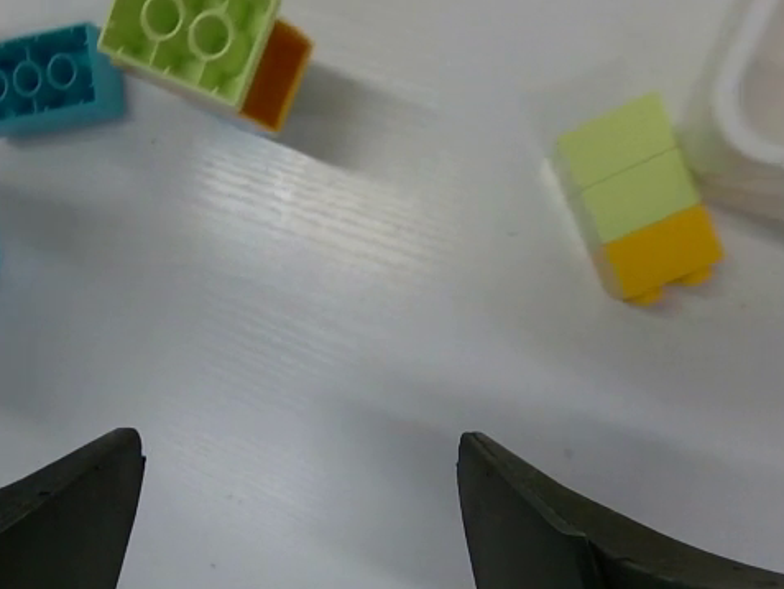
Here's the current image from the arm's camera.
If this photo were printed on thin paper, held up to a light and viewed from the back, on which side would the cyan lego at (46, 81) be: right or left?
right

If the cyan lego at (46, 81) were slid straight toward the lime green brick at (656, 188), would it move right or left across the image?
right

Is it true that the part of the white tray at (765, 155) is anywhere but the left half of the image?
yes

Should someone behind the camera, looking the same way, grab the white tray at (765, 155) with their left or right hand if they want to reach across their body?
left

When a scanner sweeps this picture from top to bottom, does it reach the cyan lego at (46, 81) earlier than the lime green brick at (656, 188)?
yes

